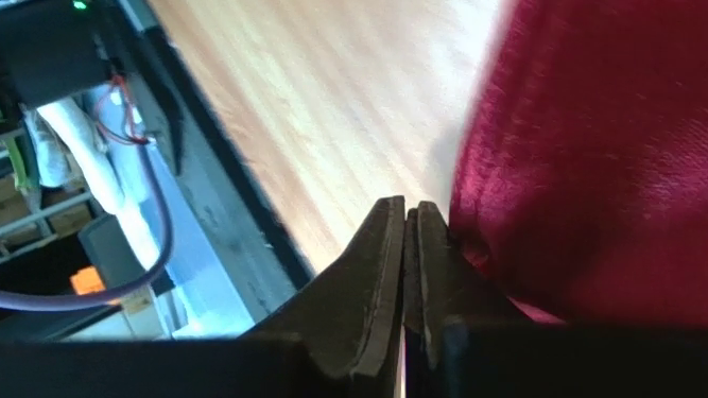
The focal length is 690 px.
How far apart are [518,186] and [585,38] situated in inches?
1.27

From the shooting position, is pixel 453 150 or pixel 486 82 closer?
pixel 486 82

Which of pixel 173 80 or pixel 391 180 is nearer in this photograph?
pixel 391 180

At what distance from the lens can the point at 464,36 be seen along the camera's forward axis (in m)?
0.120

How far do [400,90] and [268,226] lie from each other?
18.9cm

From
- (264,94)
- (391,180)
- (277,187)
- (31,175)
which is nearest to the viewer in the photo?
(391,180)

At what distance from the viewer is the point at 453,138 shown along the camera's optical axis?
5.54 inches

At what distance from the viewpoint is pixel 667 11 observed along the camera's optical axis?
84 millimetres

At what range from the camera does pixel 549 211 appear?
0.118 meters

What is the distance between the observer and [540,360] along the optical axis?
0.033m

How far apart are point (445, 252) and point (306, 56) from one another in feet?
0.322

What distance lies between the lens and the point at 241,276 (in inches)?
16.03

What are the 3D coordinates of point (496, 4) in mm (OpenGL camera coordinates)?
(23, 32, -108)

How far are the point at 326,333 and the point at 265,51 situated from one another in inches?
6.05

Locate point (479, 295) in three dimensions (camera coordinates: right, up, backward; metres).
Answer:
(0.017, -0.013, -0.092)

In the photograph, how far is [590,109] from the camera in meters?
0.101

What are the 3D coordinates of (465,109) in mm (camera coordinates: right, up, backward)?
(22, 17, -132)

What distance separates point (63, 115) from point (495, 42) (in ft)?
2.566

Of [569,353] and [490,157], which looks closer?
[569,353]

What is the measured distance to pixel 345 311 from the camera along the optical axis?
88 mm

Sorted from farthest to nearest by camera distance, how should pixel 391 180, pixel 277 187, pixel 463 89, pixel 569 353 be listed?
pixel 277 187 → pixel 391 180 → pixel 463 89 → pixel 569 353

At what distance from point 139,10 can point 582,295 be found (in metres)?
0.317

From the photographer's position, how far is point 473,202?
13.0 cm
